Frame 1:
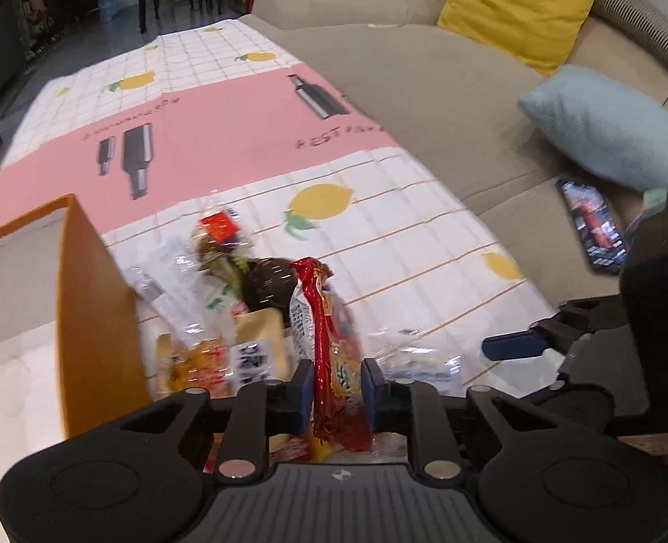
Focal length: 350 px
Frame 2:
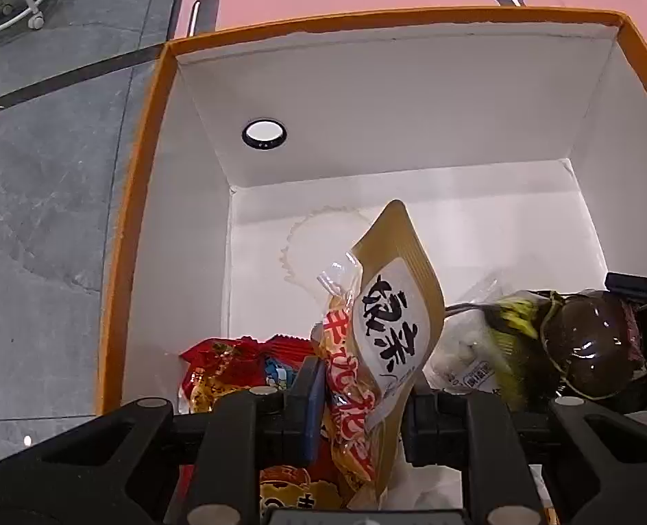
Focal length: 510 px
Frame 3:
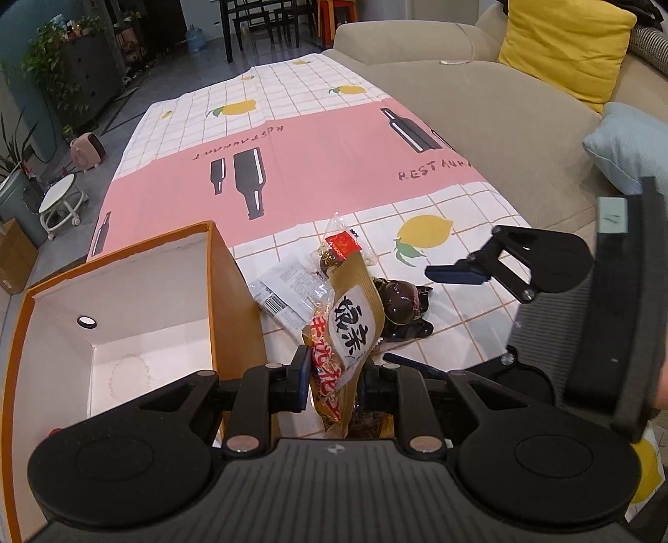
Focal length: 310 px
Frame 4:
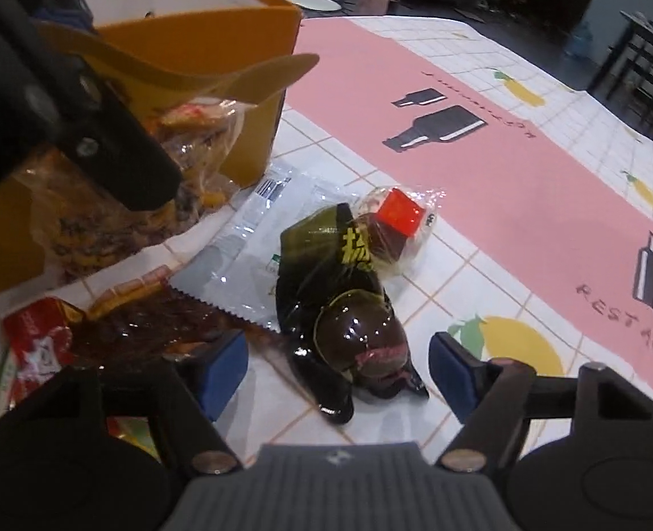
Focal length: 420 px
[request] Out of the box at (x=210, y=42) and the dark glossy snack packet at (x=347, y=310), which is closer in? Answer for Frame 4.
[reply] dark glossy snack packet
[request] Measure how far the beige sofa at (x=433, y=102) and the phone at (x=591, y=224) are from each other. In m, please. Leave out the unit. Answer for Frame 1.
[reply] 0.301
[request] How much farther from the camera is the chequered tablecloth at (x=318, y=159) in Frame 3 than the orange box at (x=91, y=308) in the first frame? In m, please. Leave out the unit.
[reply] 0.263
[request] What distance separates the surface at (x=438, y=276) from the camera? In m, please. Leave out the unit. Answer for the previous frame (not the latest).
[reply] 0.226
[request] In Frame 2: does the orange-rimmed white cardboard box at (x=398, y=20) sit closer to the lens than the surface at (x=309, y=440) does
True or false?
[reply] False.
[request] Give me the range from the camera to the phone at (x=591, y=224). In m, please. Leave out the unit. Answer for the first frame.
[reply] 0.348
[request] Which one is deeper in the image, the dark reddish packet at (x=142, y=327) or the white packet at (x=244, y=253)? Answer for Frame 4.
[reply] white packet
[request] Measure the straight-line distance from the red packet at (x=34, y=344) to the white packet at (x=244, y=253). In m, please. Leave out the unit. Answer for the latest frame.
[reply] 0.111
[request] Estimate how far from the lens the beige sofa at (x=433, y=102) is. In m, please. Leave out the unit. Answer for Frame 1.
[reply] 0.494
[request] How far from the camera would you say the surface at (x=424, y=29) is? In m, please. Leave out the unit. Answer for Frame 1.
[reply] 0.775
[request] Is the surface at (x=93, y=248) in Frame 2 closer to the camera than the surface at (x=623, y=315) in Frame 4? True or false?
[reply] False.
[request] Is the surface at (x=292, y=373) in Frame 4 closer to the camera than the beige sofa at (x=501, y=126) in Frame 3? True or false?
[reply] True.
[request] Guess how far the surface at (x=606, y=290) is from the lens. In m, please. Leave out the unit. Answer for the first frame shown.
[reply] 0.303
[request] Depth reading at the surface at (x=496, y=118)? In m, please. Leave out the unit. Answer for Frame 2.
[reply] 0.251
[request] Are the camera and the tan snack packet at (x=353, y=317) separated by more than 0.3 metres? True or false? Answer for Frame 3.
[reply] False.
